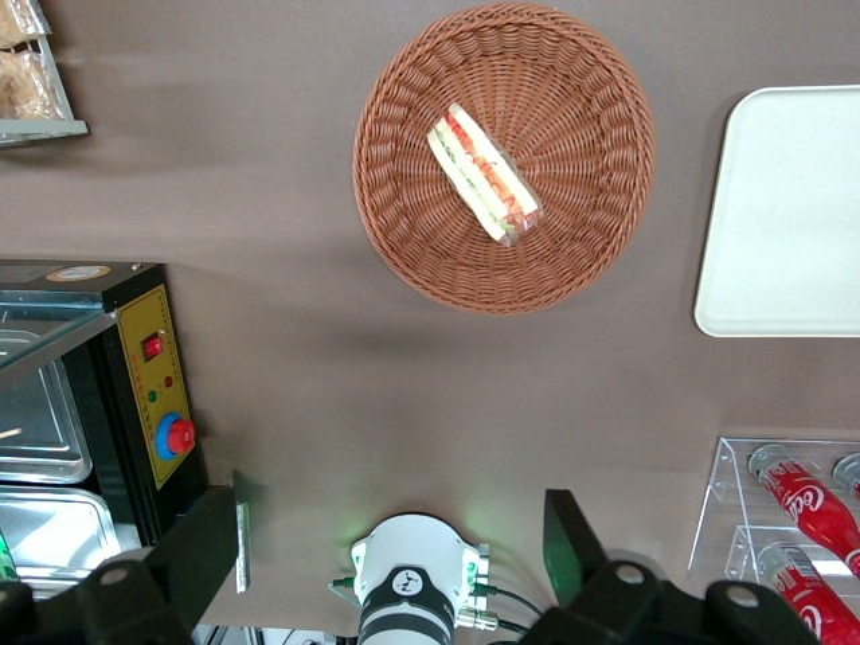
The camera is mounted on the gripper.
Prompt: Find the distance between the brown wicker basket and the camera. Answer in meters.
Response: 0.526 m

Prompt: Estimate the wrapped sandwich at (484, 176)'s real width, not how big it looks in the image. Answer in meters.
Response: 0.054 m

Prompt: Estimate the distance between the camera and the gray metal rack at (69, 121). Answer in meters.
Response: 0.555 m

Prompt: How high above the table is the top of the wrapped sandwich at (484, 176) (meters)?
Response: 0.129 m

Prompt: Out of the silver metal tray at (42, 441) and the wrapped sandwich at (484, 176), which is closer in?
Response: The wrapped sandwich

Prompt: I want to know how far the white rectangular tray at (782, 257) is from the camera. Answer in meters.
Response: 0.576 m

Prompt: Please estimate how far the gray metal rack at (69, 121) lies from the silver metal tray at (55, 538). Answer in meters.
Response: 0.515 m

